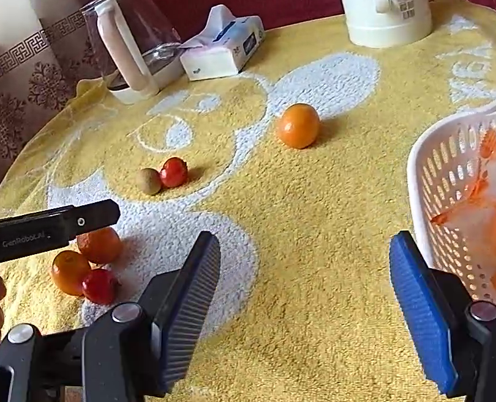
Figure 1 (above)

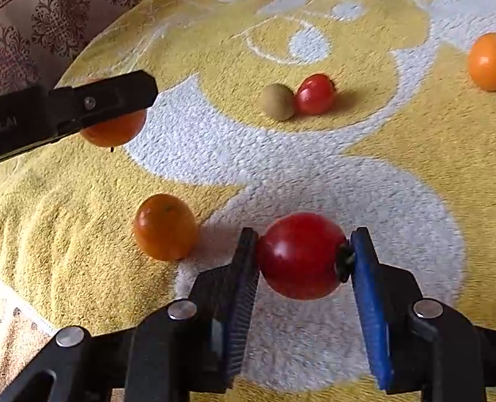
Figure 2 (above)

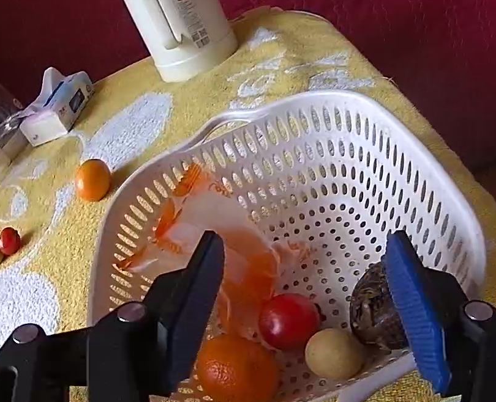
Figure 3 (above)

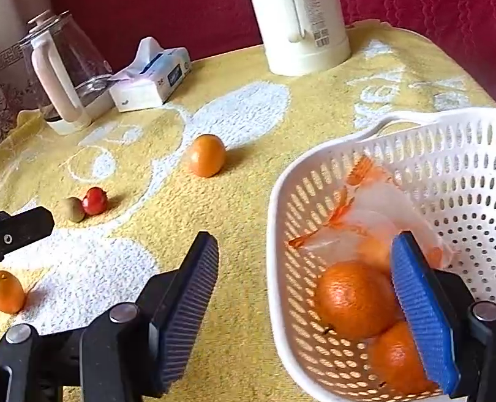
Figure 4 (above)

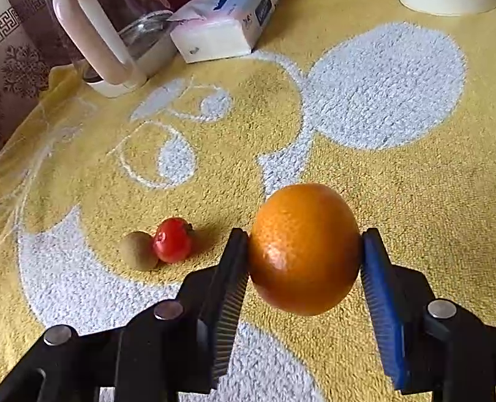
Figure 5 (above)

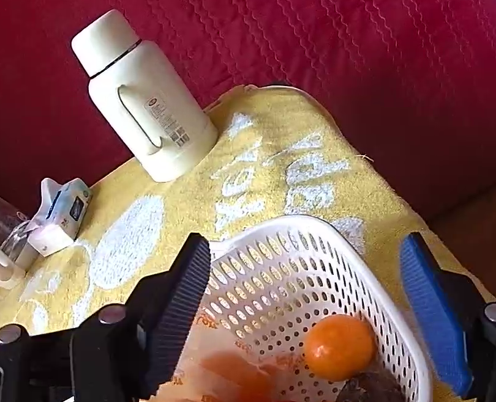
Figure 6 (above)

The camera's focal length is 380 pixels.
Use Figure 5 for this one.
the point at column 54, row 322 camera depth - 26.2 centimetres
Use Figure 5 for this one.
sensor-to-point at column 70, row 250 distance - 30.8 centimetres
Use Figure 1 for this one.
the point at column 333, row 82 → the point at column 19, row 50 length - 83.5 centimetres
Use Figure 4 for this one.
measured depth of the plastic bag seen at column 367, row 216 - 19.0 centimetres
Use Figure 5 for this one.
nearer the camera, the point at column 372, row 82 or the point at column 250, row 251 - the point at column 250, row 251
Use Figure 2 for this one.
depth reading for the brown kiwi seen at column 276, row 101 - 25.8 centimetres
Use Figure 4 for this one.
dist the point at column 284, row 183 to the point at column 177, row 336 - 13.6 centimetres
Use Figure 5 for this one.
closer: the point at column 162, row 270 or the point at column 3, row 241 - the point at column 162, row 270
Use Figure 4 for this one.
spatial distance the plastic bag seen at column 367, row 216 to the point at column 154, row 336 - 13.9 centimetres
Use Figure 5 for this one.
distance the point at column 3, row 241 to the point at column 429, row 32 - 48.1 centimetres
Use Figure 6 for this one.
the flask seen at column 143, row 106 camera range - 47.4 centimetres
